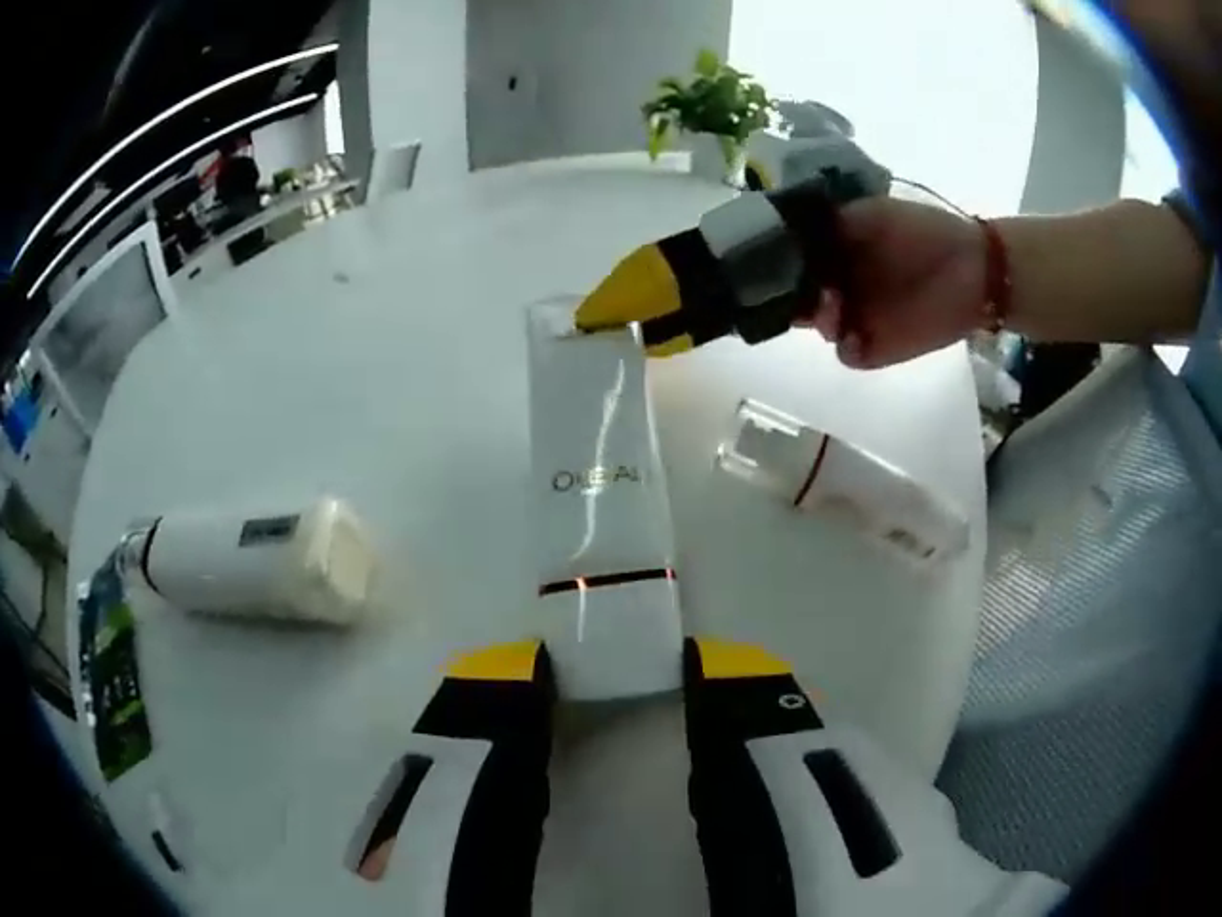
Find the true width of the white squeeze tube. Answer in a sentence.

It measures about 1.6 in.

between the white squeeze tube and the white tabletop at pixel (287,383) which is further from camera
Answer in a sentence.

I think the white tabletop.

